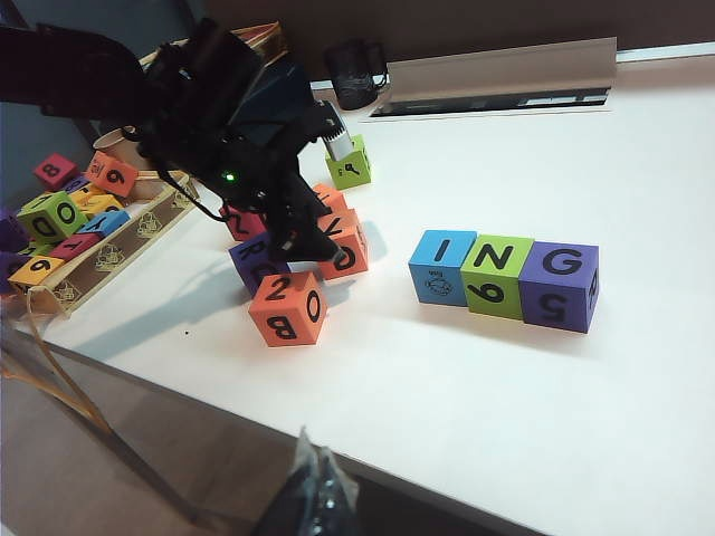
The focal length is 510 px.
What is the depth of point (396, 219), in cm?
61.5
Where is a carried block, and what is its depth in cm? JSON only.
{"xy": [288, 306], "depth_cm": 46.1}
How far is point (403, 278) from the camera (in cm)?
52.6
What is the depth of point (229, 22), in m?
1.056
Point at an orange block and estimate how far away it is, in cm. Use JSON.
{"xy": [34, 273], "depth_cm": 65.9}
